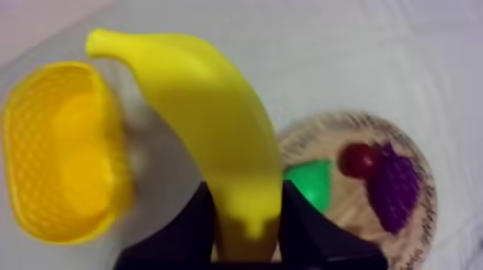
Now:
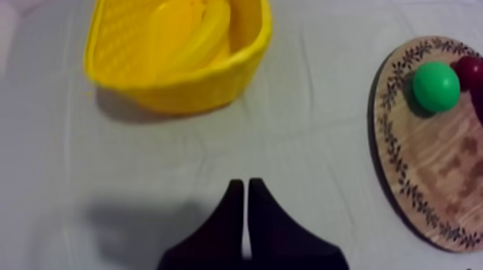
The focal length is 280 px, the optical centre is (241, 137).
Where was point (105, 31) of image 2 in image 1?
[15, 173]
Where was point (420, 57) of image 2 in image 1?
[303, 149]
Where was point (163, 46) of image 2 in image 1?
[66, 158]
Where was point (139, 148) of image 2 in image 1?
hidden
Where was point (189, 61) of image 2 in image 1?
[86, 175]
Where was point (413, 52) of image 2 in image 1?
[296, 146]
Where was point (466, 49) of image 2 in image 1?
[374, 123]
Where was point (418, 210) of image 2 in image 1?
out of view
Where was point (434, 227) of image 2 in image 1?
out of view
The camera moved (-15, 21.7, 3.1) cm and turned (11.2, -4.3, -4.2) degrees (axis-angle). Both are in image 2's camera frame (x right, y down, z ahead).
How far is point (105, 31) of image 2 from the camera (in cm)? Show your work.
Same point in image 1: (15, 173)
Lens distortion: too large to triangulate
Depth ≈ 28.5 cm
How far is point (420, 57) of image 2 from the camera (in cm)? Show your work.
Same point in image 1: (303, 149)
Lens distortion: too large to triangulate
Depth ≈ 33.4 cm
